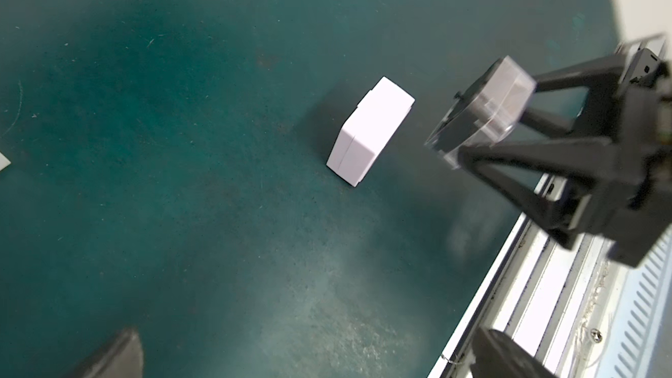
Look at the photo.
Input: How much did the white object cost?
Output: I can't tell its price from a photo.
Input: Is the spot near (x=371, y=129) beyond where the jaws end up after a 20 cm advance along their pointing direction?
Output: Nope.
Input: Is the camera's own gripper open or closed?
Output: It looks open, with its two dark tips far apart at the bottom edge.
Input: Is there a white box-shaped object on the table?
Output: Yes, a white box-shaped object is lying on the table.
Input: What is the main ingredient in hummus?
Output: Chickpeas
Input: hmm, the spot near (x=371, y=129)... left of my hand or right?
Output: Right.
